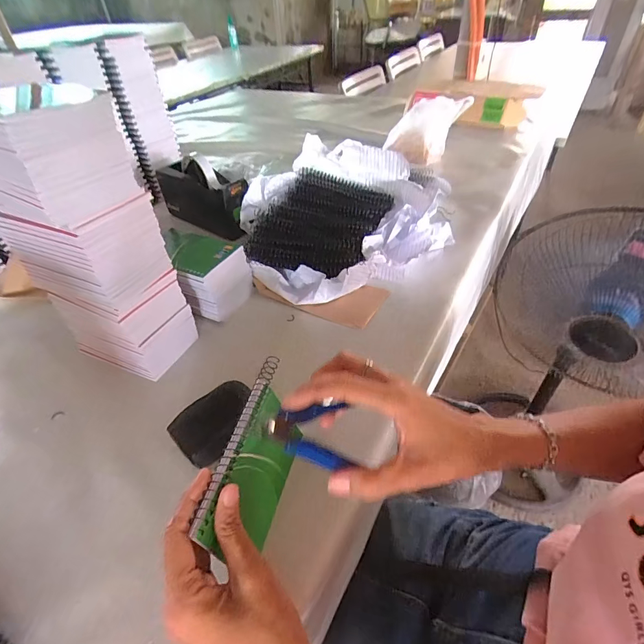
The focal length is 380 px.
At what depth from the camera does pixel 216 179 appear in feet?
2.155

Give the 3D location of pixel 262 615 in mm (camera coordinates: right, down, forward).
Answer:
(-35, 172, 221)

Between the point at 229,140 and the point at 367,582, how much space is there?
1.034 m

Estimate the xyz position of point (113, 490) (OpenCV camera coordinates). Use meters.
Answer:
(-0.193, 0.155, 0.349)

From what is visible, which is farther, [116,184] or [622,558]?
[116,184]

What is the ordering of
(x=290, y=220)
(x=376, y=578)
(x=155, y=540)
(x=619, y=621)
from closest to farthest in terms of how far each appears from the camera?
(x=619, y=621), (x=155, y=540), (x=376, y=578), (x=290, y=220)

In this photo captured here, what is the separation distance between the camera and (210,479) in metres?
0.270

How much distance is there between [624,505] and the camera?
0.806 feet

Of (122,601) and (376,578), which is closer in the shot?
(122,601)

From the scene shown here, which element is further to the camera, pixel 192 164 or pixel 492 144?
pixel 492 144

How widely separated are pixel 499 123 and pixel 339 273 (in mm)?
692

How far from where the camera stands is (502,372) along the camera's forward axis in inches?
51.03

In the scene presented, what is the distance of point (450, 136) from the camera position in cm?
92.0

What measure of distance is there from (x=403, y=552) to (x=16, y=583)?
0.368 m

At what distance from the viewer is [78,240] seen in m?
0.319

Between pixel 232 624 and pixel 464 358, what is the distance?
4.152 ft

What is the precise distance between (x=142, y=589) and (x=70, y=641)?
5.2 cm

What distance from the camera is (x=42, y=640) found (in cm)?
27.0

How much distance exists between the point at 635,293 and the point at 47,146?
0.802 meters

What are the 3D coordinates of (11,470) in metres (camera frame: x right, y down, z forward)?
(-0.300, 0.143, 0.365)

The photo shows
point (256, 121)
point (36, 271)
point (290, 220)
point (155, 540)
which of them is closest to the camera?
point (155, 540)

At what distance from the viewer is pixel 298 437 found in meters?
0.259

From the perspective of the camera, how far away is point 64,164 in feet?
0.958
